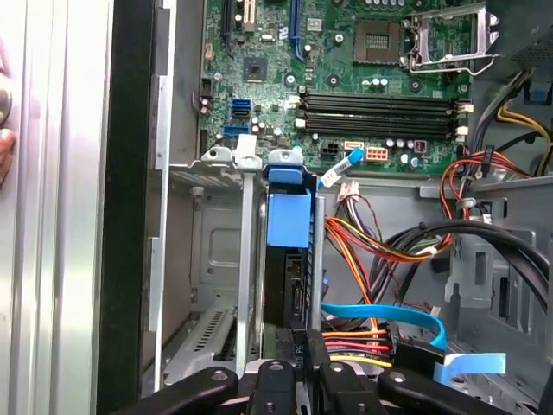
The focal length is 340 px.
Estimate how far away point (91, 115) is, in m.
0.330
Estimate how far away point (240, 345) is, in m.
0.174
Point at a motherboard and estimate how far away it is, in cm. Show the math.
Position in the image: (308, 75)
Endpoints: (200, 87), (469, 87)
Size in pixels = 469 - 200 = 269 px
Physical size ~ 24.4 cm
Distance = focal length * physical size / size in pixels = 340 * 24.4 / 269 = 30.8 cm
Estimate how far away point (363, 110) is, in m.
0.304
